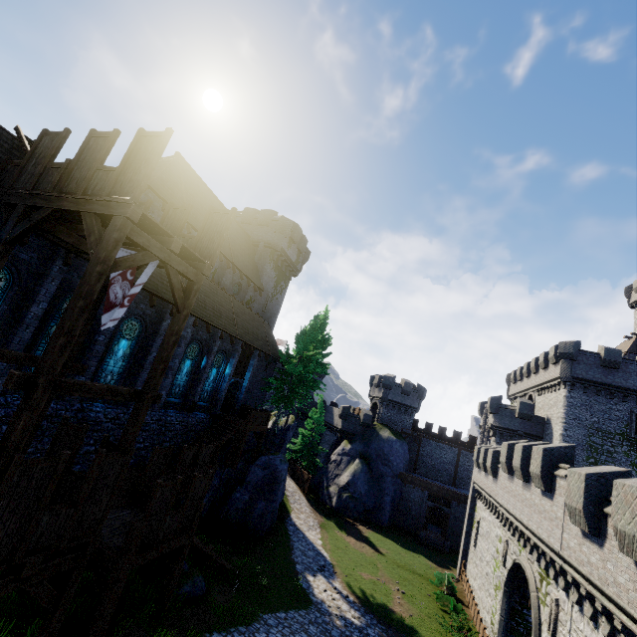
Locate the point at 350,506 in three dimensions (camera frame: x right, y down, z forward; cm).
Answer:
(367, 2126, 3609)

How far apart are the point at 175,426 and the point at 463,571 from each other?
27754mm

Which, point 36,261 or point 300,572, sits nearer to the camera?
point 36,261

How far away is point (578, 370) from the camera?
3052cm

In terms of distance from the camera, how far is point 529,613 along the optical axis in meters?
17.2

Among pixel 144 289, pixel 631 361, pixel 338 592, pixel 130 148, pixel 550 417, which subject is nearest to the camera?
pixel 130 148

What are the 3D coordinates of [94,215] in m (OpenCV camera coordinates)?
(-5.53, -2.54, 7.85)

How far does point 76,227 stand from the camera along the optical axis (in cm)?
1020

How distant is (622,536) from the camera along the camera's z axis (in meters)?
8.40

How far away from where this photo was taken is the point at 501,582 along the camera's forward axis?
19.0 meters

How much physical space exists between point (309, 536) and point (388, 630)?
10443 mm

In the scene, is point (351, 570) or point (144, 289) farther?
point (351, 570)

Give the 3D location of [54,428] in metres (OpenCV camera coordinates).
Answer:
(-10.93, 4.55, 13.17)

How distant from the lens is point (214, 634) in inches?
501

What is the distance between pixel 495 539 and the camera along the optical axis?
21.9 m

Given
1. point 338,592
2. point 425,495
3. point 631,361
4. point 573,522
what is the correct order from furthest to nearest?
point 425,495, point 631,361, point 338,592, point 573,522

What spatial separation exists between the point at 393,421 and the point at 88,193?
44.4 meters

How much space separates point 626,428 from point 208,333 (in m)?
36.8

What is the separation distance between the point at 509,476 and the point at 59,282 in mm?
25925

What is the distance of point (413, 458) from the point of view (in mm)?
45500

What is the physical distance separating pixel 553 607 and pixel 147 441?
65.7ft

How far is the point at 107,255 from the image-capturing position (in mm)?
7281
